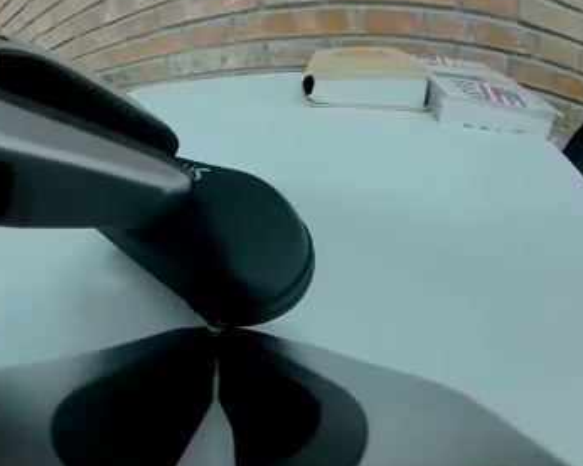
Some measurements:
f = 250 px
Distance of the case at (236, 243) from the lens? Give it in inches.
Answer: 3.7in
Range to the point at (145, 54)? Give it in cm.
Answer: 45.6cm
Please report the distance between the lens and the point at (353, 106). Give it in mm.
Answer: 308mm
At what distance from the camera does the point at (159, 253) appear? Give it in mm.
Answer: 95mm
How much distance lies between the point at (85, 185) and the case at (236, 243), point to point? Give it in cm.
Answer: 5.6cm
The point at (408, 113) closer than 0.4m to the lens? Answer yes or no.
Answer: Yes
